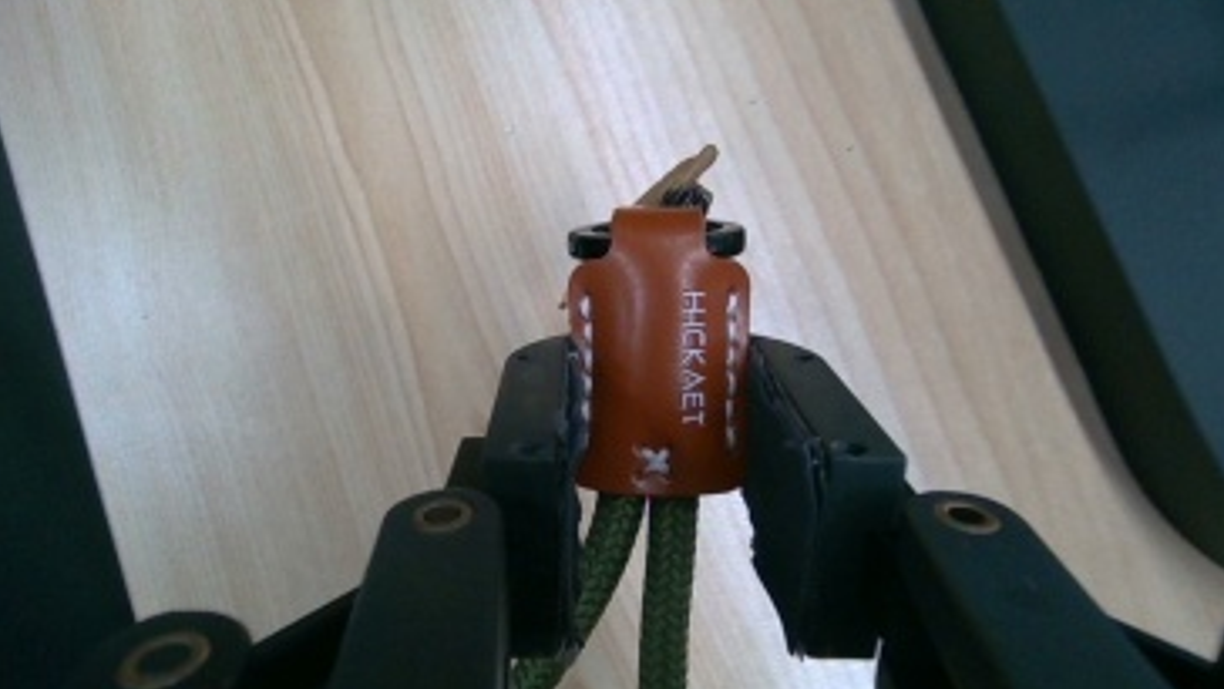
Question: The tan leather charm: how wide?
1: 4.2 centimeters 2: 8.8 centimeters 3: 18.3 centimeters 4: 2.0 centimeters
Answer: 4

Question: Measure the tan leather charm for me, longest side.
1: 1.9 centimeters 2: 6.5 centimeters 3: 1.0 centimeters 4: 3.5 centimeters
Answer: 4

